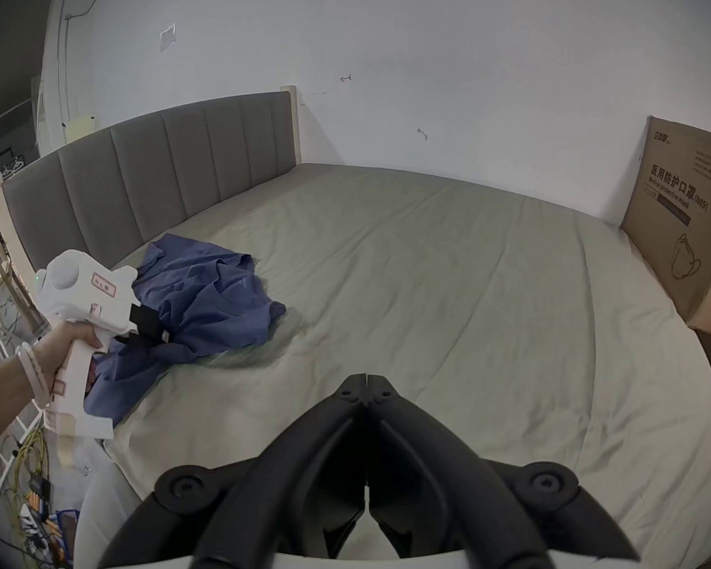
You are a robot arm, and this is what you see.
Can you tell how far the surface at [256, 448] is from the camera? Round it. The depth is 23 cm.
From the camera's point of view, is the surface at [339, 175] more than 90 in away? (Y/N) N
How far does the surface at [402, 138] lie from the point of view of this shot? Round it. Estimated at 93 cm.
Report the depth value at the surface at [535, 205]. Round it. It's about 75 cm away.
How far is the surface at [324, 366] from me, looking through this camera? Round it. Roughly 32 cm.
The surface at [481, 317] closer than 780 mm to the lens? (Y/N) Y
